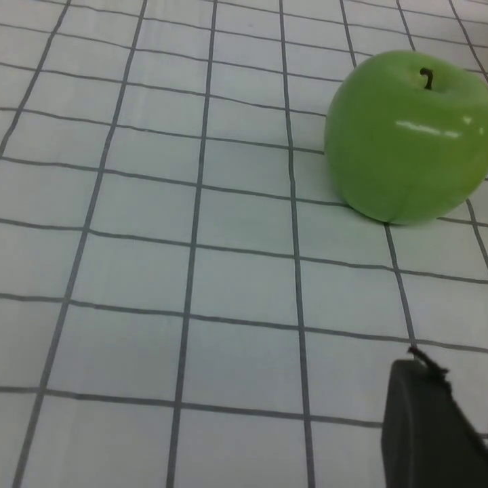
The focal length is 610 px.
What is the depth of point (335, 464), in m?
0.220
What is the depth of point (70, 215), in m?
0.279
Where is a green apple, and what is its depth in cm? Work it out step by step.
Position in the image: (412, 117)
Endpoints: (382, 221), (436, 59)
Apparent size = √((436 - 382)² + (221 - 59)²) = 171 px
Real size ≈ 7.8 cm
Depth = focal length · real size / apparent size = 610 · 7.8 / 171 = 27.8 cm
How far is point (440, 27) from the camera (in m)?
0.474
